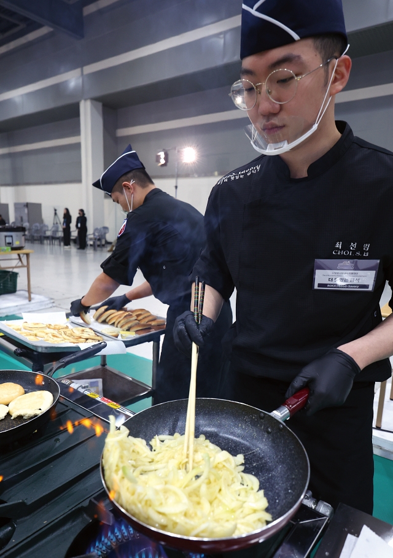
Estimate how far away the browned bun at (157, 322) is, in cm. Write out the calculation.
Edge pixels: (147, 323), (165, 321)
Real size ~ 11.4 cm
Apparent size = sqrt((165 - 147)**2 + (323 - 321)**2) = 18 px
Focal length ~ 360 px
Distance = focal length * real size / apparent size = 360 * 11.4 / 18 = 228.0 cm
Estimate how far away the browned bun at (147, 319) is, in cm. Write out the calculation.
Edge pixels: (138, 316), (158, 319)
Real size ~ 13.4 cm
Apparent size = sqrt((158 - 138)**2 + (319 - 316)**2) = 20 px
Distance = focal length * real size / apparent size = 360 * 13.4 / 20 = 241.2 cm
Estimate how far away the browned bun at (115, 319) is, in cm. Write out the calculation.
Edge pixels: (122, 310), (109, 324)
Real size ~ 12.1 cm
Apparent size = sqrt((122 - 109)**2 + (324 - 310)**2) = 19 px
Distance = focal length * real size / apparent size = 360 * 12.1 / 19 = 229.3 cm
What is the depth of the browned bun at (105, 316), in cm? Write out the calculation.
Edge pixels: (98, 322), (116, 310)
Real size ~ 13.8 cm
Apparent size = sqrt((116 - 98)**2 + (322 - 310)**2) = 22 px
Distance = focal length * real size / apparent size = 360 * 13.8 / 22 = 225.8 cm
